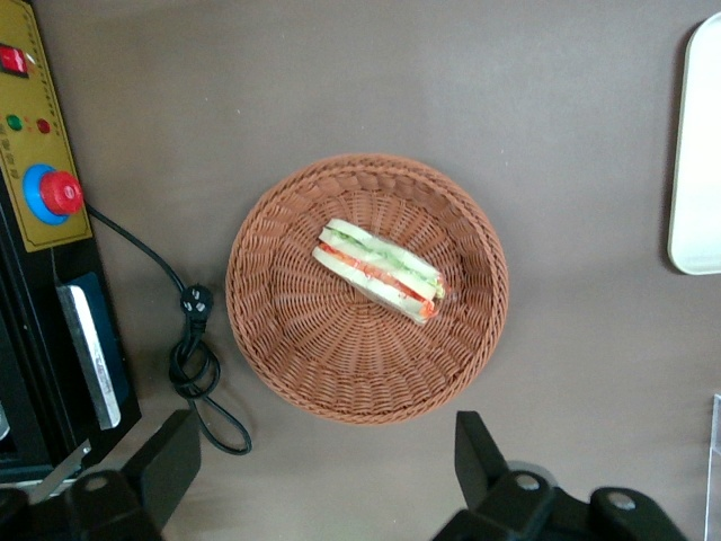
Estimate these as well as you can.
**Question:** In this picture, how far from the camera is the point at (577, 290)?
**Answer:** 508 millimeters

**Question:** Give the depth of the point at (292, 86) relative to the camera.
**Answer:** 459 millimeters

**Question:** Give me the direct distance from the point at (292, 86) to the point at (504, 262).
**Answer:** 287 millimeters

**Question:** What is the depth value of the point at (304, 28)?
**Answer:** 446 millimeters

**Question:** Measured from the camera, is the point at (504, 262) farther than the point at (184, 442)? Yes or no?
**Answer:** Yes

**Question:** From this vantage point, how far off is the point at (339, 273)?
**Answer:** 436 millimeters

